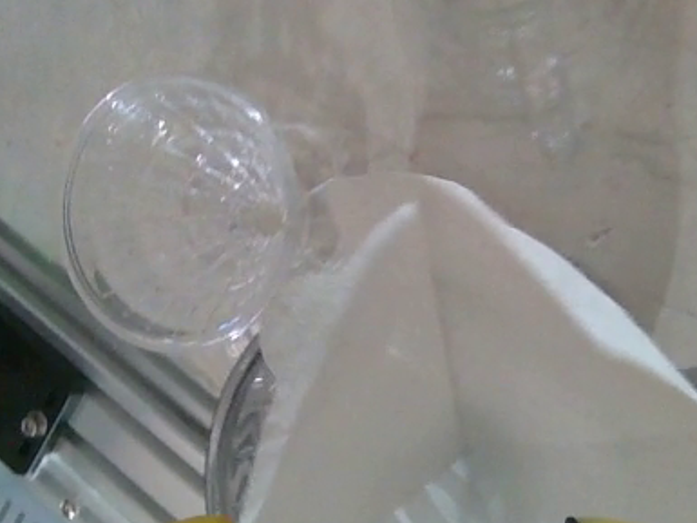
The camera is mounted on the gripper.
please estimate depth for the spot at 180,418
Measure in centimeters. Roughly is fine. Answer in a sentence.
Its depth is about 37 cm.
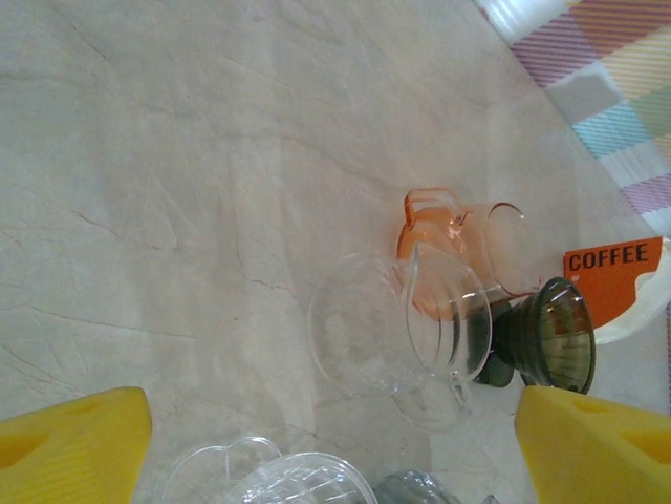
please estimate depth for the spot at 360,442
Measure in centimeters. Roughly is fine. Answer in a sentence.
Its depth is about 31 cm.
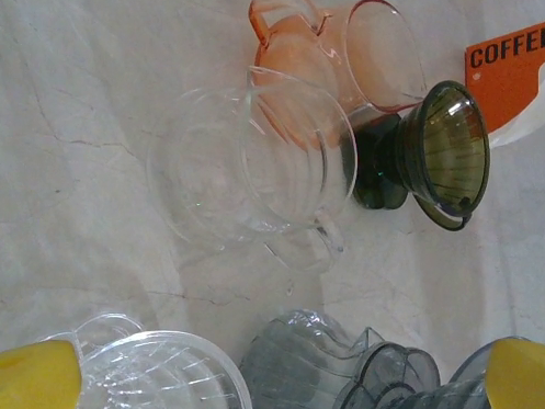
please estimate depth for the spot at 158,18
Measure in centimeters. Roughly is fine. Answer in a sentence.
Its depth is about 28 cm.
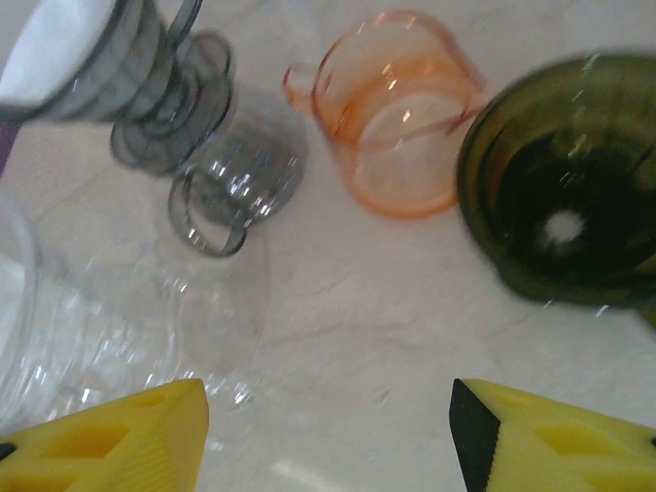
please estimate depth for the spot at 180,36
Measure in centimeters. Roughly is fine. Answer in a sentence.
Its depth is about 20 cm.
